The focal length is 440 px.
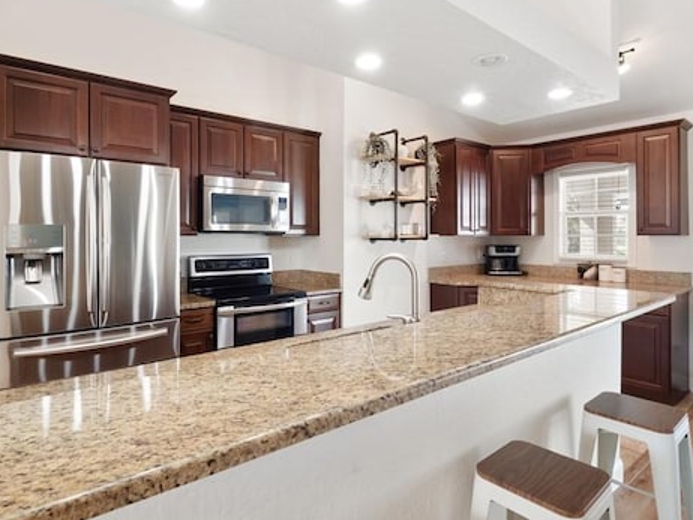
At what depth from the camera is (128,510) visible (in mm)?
801

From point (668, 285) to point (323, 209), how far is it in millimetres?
3135

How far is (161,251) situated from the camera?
264 cm

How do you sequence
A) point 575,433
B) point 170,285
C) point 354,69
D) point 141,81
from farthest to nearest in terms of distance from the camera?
1. point 141,81
2. point 170,285
3. point 575,433
4. point 354,69

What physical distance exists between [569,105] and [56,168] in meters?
2.66

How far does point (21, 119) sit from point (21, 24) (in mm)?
905

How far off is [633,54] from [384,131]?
1.94 metres

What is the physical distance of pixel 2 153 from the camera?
6.90 ft

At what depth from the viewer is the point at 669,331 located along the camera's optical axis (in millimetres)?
3667

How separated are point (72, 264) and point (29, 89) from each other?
3.27ft

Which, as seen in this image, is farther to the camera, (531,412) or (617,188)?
(617,188)

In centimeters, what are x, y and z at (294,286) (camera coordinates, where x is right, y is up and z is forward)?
(-49, -25, 409)

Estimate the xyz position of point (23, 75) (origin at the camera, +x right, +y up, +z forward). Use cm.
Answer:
(-176, 100, 227)

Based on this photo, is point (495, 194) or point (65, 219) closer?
point (65, 219)

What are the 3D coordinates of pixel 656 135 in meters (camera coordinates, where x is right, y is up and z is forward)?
(2.65, 1.08, 3.88)

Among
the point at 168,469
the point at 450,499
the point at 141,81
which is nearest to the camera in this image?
the point at 168,469

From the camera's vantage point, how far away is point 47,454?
63 cm

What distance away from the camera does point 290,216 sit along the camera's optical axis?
3816 millimetres

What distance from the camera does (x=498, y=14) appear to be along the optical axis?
143 centimetres

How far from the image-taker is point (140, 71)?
324cm

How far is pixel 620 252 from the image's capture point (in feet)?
14.5

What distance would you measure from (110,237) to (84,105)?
809mm

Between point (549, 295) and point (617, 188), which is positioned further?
point (617, 188)
